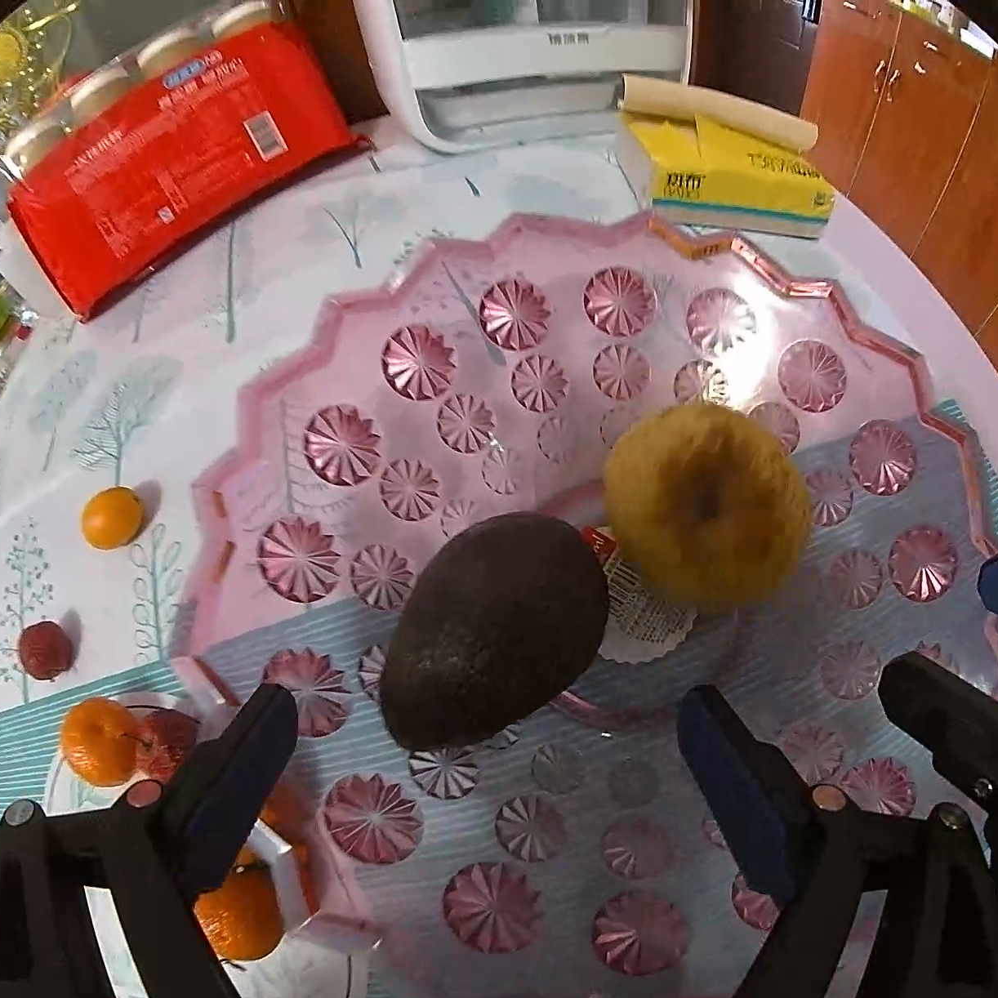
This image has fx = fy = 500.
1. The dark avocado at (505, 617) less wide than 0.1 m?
Yes.
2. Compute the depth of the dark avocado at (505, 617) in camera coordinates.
It's about 0.127 m away.
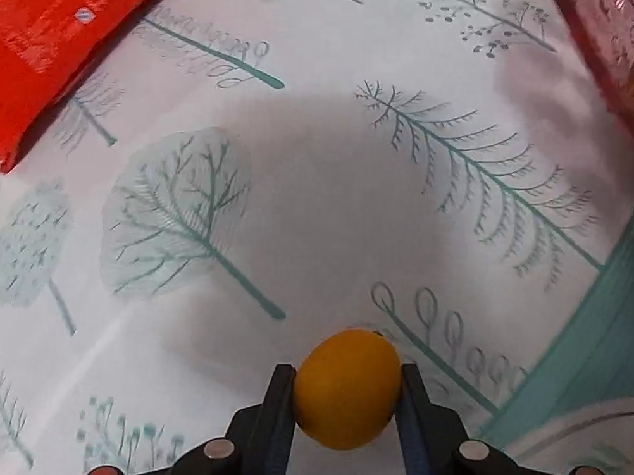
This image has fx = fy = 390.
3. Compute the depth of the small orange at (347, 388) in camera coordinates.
It's about 0.100 m away.
